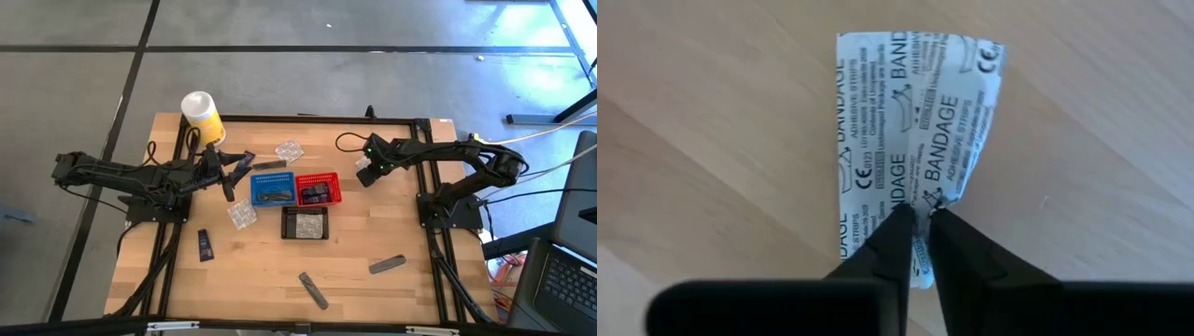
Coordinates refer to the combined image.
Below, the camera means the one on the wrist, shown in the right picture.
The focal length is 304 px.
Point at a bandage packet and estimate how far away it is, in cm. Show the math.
Pixel: (914, 121)
Endpoints: (838, 146), (975, 167)
Span in the image = √((975 - 838)² + (167 - 146)²) = 139 px
Actual span ≈ 4.4 cm
Distance from the camera = focal length × actual span / span in the image = 304 × 4.4 / 139 = 9.6 cm
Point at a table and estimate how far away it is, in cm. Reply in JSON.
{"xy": [709, 140], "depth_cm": 10.2}
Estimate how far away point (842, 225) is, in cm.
10.2
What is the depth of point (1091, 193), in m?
0.101
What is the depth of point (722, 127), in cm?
10.1
